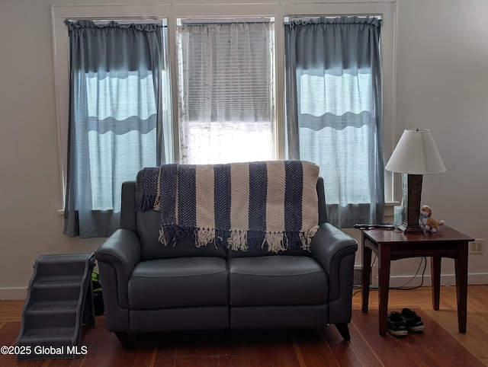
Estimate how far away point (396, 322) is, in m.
3.113
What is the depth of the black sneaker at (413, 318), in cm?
314.3
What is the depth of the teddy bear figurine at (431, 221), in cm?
327.5
